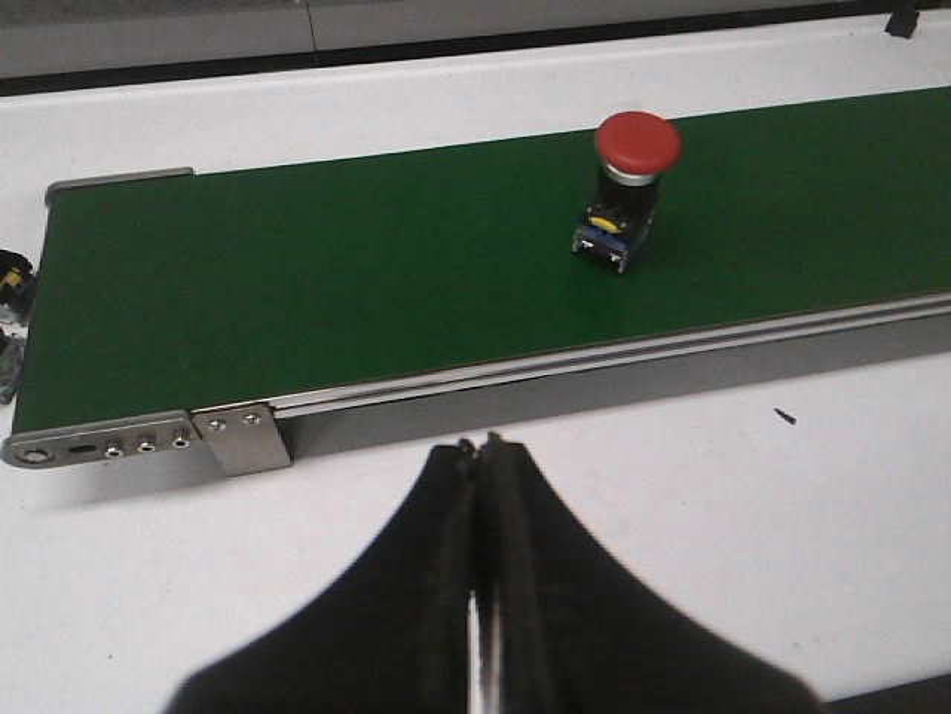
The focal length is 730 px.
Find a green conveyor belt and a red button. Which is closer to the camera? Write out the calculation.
Green conveyor belt: pixel (239, 286), depth ≈ 37.1 cm
Red button: pixel (639, 142), depth ≈ 33.3 cm
Comparison: 33.3 < 37.1
Closer to the camera: red button
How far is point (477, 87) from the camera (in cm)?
57.1
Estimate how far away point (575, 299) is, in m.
0.373
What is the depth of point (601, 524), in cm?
38.3
